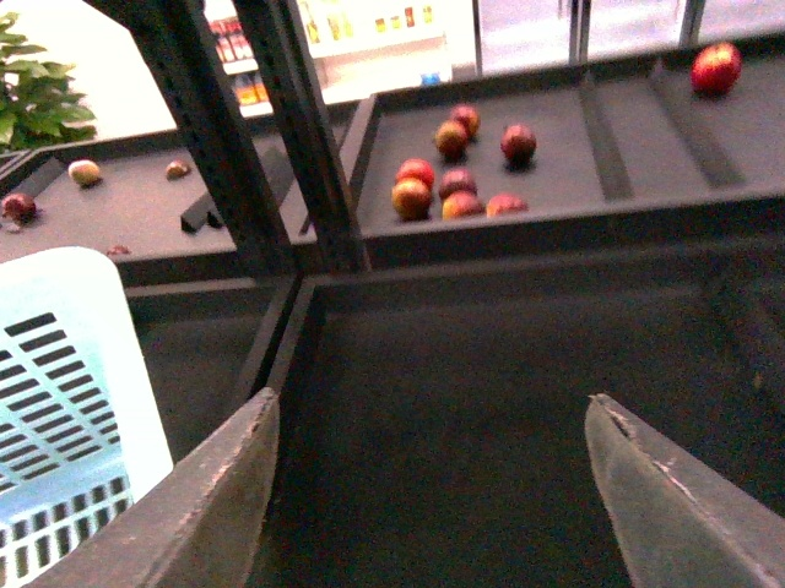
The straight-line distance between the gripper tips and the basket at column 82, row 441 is 38.4 centimetres.
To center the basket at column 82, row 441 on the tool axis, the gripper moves 25.1 centimetres to the left and 21.5 centimetres down.
